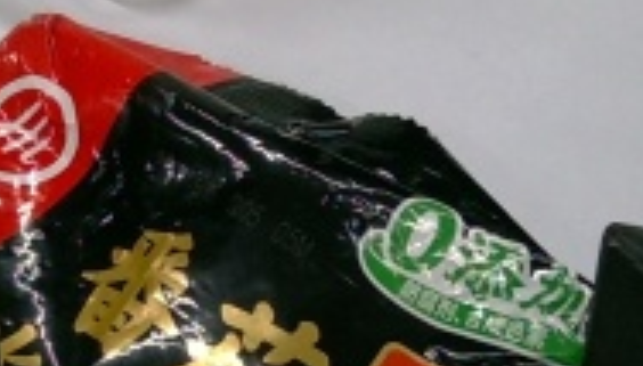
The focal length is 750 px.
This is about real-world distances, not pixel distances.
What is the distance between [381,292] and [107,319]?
0.05 meters

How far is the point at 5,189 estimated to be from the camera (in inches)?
5.66

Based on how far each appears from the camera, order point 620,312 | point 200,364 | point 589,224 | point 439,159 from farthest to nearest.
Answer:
point 589,224 > point 439,159 > point 200,364 > point 620,312

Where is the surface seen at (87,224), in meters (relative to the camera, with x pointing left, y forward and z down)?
(0.045, 0.139, 0.008)

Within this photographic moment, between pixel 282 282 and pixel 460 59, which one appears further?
pixel 460 59

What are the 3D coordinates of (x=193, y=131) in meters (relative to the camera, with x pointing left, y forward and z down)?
(0.026, 0.145, -0.010)

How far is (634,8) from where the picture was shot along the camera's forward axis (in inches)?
9.58

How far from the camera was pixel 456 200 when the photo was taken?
135 millimetres

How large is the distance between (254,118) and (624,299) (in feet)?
0.25

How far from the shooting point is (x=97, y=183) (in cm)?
14.5

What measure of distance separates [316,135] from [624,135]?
9.4 centimetres

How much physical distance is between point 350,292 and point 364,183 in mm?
21

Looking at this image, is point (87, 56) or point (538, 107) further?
point (538, 107)

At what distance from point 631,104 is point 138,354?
0.15 meters

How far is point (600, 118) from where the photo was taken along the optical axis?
0.21 m

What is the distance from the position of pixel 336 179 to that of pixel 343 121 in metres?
0.03

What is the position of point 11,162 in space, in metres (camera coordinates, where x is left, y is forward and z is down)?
(0.065, 0.148, -0.004)

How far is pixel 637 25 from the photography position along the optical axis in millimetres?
237

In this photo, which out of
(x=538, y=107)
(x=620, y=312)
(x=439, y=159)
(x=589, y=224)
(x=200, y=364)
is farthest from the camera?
(x=538, y=107)

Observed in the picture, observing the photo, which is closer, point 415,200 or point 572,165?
point 415,200

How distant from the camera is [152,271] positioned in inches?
5.12

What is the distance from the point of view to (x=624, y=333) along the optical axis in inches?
3.64

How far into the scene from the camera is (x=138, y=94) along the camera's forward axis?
0.496 ft
